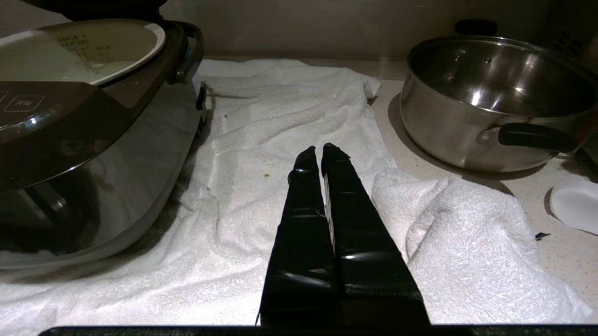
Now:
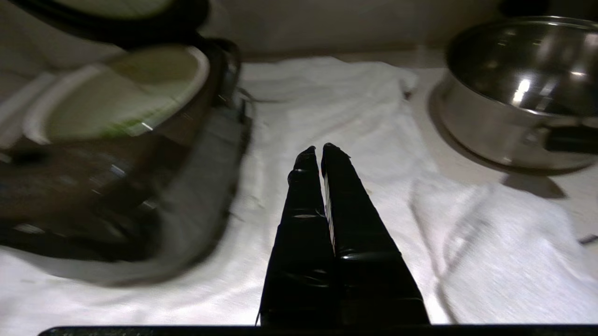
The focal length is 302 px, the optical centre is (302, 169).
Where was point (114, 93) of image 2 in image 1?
[54, 65]
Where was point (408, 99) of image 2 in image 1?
[370, 104]
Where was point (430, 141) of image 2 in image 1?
[391, 143]
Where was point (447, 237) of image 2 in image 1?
[408, 229]
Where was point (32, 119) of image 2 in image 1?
out of view
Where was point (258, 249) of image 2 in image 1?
[206, 240]
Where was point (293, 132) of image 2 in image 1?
[254, 126]
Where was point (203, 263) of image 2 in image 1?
[142, 256]
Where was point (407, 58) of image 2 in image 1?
[371, 68]
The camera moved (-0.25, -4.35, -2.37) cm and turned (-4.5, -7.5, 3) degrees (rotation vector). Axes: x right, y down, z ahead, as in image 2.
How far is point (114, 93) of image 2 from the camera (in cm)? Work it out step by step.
Match in image 1: (54, 65)
Lens distortion: small
With the camera's turn undone = (54, 65) rotated by (4.5, 7.5, -3) degrees = (103, 60)
Shift in y = 60 - 93 = -33 px
Pixels from centre = 60 - 169 = -109 px
Depth = (focal length * move down - pixels from centre * move ahead) / shift = (302 * (-4.35) - (-109) * (-2.37)) / (-33) = (-1313.7 - 258.33) / (-33) = -1572.03 / (-33) = 47.6 cm
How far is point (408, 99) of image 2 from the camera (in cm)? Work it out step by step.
Match in image 1: (370, 104)
Lens distortion: small
With the camera's turn undone = (370, 104) rotated by (4.5, 7.5, -3) degrees = (411, 71)
Shift in y = 71 - 99 = -28 px
Pixels from centre = 71 - 169 = -98 px
Depth = (focal length * move down - pixels from centre * move ahead) / shift = (302 * (-4.35) - (-98) * (-2.37)) / (-28) = (-1313.7 - 232.26) / (-28) = -1545.96 / (-28) = 55.2 cm
